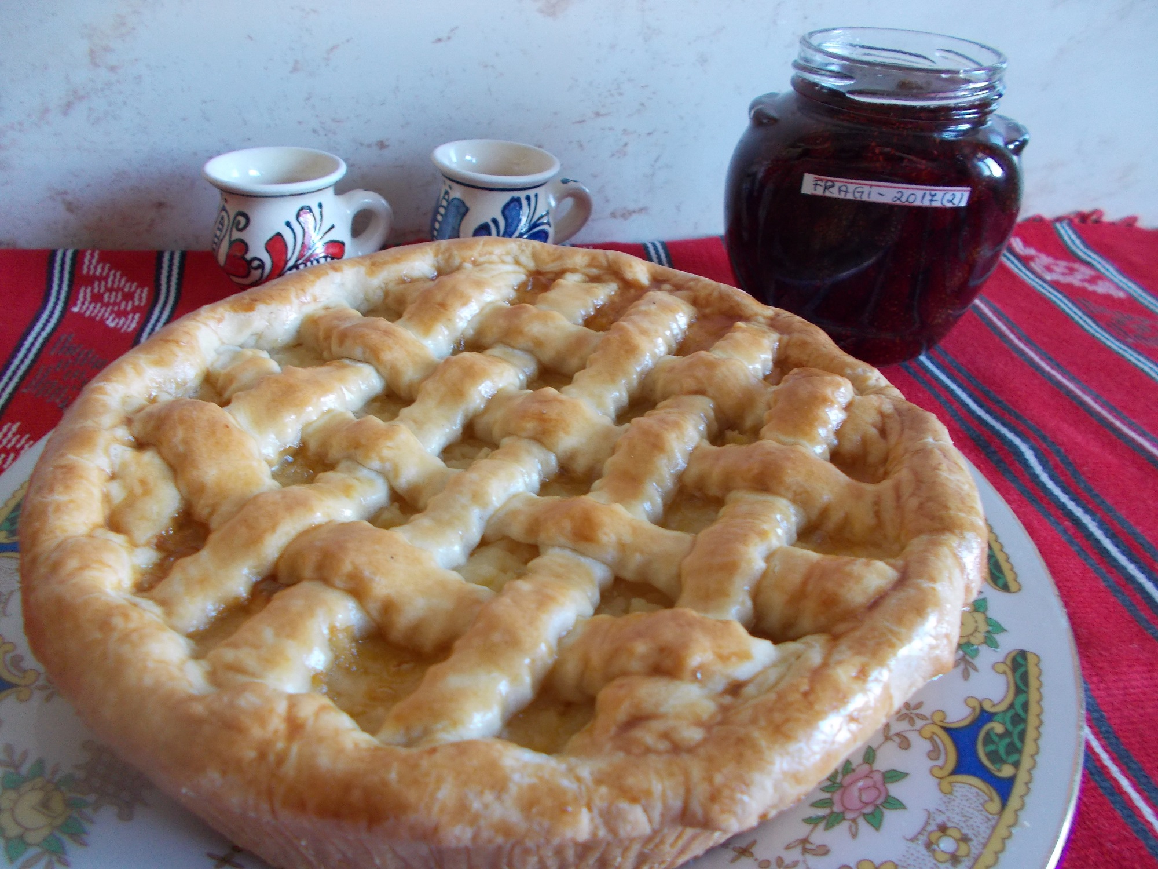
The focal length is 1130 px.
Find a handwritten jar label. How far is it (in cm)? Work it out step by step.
Pixel: (885, 191)
Edges: (800, 184), (968, 199)
Apparent span = sqrt((968 - 800)^2 + (199 - 184)^2) = 169 px
True span ≈ 6.5 cm
Depth = focal length * true span / apparent span = 1130 * 6.5 / 169 = 43.5 cm
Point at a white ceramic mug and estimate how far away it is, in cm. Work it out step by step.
Pixel: (287, 212)
Edges: (220, 207), (391, 219)
Apparent span = sqrt((391 - 220)^2 + (219 - 207)^2) = 171 px
True span ≈ 7.5 cm
Depth = focal length * true span / apparent span = 1130 * 7.5 / 171 = 49.6 cm
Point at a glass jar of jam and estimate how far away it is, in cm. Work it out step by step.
Pixel: (875, 187)
Edges: (829, 333), (926, 35)
Apparent span = sqrt((926 - 829)^2 + (333 - 35)^2) = 313 px
True span ≈ 12.6 cm
Depth = focal length * true span / apparent span = 1130 * 12.6 / 313 = 45.5 cm
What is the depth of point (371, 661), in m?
0.31
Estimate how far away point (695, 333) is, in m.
0.43
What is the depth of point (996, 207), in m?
0.45
